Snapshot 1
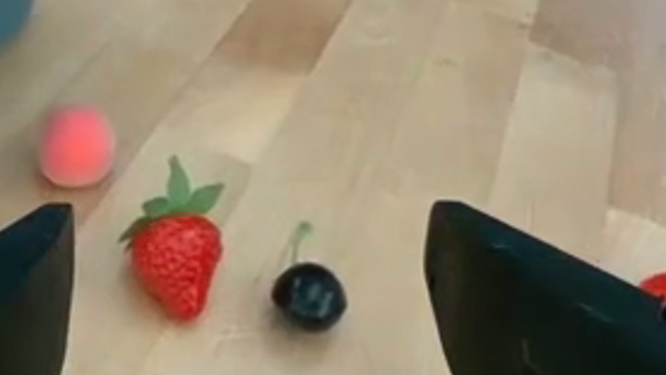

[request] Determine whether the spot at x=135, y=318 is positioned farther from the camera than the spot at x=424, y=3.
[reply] No.
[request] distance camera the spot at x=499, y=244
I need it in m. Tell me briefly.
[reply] 0.096 metres, roughly.
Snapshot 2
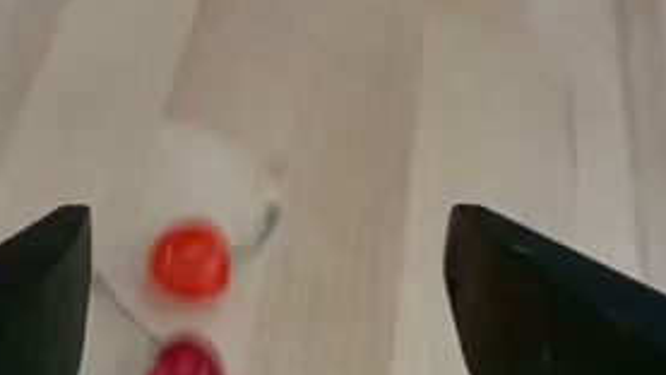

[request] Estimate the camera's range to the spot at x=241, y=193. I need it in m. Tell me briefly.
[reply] 0.272 metres from the camera.
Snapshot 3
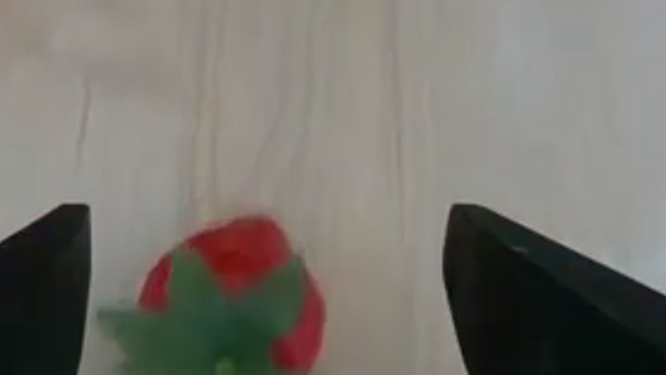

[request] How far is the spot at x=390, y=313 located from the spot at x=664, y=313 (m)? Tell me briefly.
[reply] Just about 0.084 metres.
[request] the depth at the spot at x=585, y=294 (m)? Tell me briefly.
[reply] Approximately 0.083 metres.
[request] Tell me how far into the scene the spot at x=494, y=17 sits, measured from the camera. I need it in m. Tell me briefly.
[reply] Estimated at 0.185 metres.
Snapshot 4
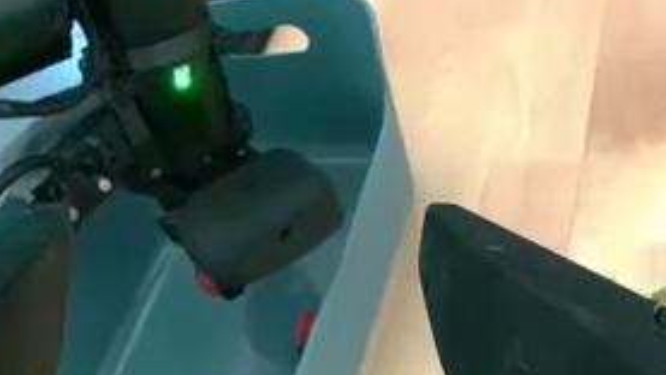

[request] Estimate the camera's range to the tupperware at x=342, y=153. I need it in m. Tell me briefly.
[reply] Looks like 0.499 metres.
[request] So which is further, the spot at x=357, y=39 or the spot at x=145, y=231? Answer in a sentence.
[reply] The spot at x=145, y=231 is more distant.
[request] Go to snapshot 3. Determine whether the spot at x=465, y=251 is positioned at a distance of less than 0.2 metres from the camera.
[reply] Yes.
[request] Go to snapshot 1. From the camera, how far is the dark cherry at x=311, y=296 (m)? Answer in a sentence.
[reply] It's roughly 0.272 metres from the lens.
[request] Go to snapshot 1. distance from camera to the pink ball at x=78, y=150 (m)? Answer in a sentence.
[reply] It's 0.289 metres away.
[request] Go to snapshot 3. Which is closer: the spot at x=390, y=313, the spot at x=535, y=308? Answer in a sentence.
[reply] It looks like the spot at x=535, y=308 is nearer.
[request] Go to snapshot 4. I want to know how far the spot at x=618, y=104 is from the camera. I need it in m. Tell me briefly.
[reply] 0.454 metres, roughly.
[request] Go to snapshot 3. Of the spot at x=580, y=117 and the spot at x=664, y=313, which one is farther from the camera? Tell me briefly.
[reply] Farther: the spot at x=580, y=117
